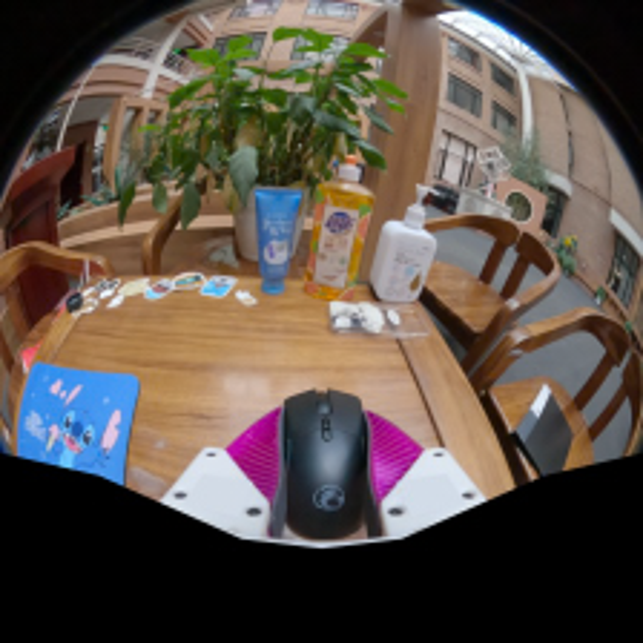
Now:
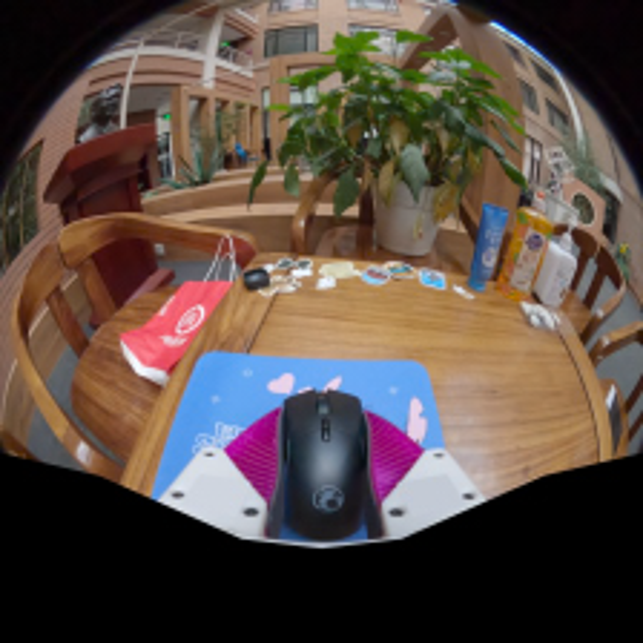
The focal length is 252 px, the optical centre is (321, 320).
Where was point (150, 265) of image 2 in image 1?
[63, 286]
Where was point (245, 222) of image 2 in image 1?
[138, 239]
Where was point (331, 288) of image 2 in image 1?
[119, 306]
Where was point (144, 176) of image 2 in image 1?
[75, 192]
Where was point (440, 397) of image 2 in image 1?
[141, 414]
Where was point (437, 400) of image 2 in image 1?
[137, 416]
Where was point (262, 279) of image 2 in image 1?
[76, 303]
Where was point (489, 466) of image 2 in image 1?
hidden
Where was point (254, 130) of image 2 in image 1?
hidden
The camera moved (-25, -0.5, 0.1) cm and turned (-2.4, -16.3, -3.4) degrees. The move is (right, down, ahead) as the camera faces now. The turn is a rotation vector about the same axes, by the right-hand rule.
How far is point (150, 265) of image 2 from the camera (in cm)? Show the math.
Same point in image 1: (63, 286)
Lens distortion: too large to triangulate
Depth by eye: about 130.6 cm
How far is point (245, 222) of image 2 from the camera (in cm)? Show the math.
Same point in image 1: (138, 239)
Lens distortion: too large to triangulate
Depth by eye: about 139.8 cm
